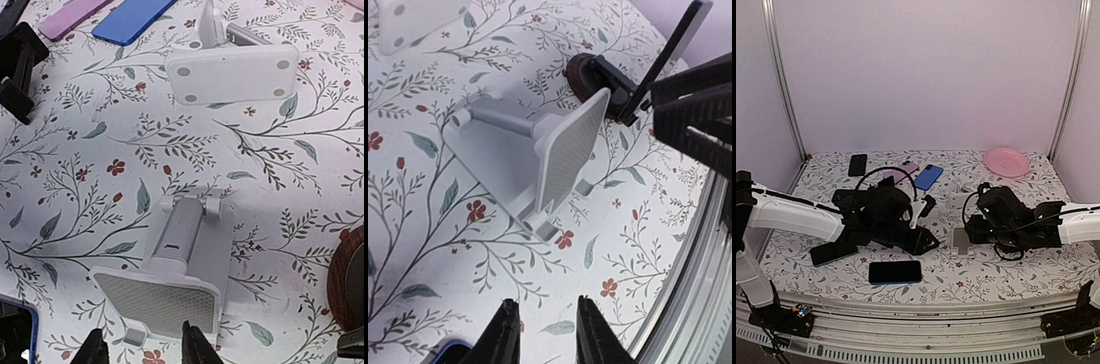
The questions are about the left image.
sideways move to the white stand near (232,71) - right: 7.3 cm
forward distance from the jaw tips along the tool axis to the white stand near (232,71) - 16.5 cm
